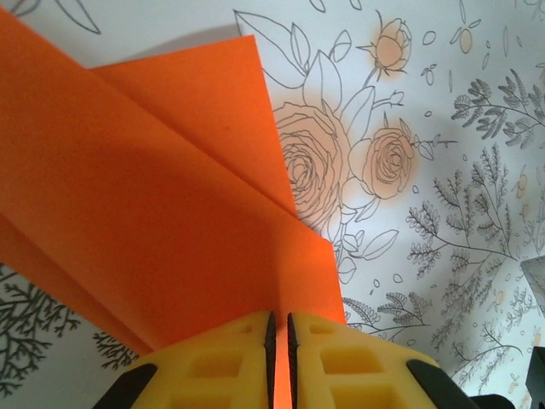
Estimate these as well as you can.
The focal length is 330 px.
Query: Which way should I jog the tool to line it up with the sheet @ [170, 213], left or right?
Result: Left.
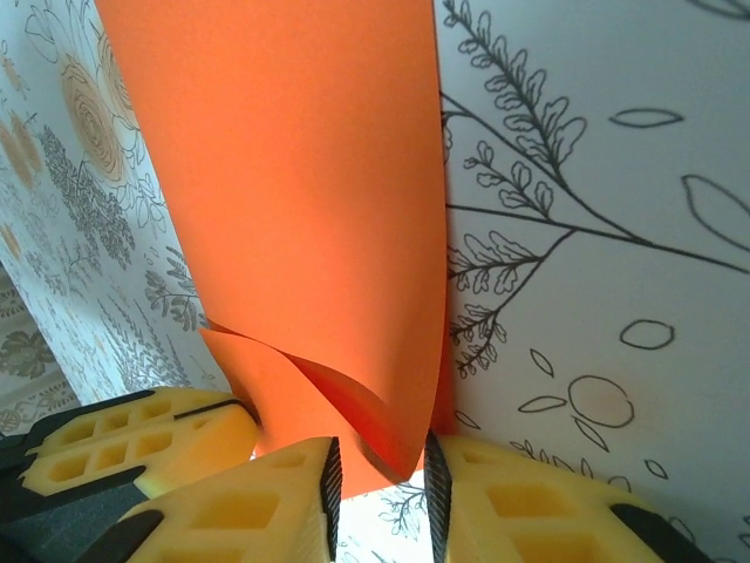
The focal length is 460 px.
Query: Which way should I jog the tool to line it up with the paper @ [305, 211], left or right?
Result: Left.
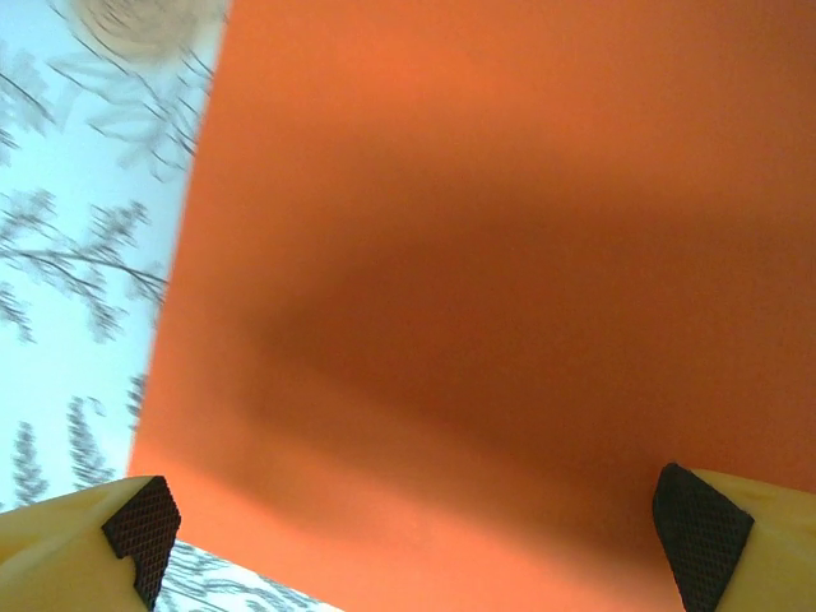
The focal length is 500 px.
Query: Which way should I jog the tool to line it up with the sheet @ [485, 255], left or right?
Result: Right.
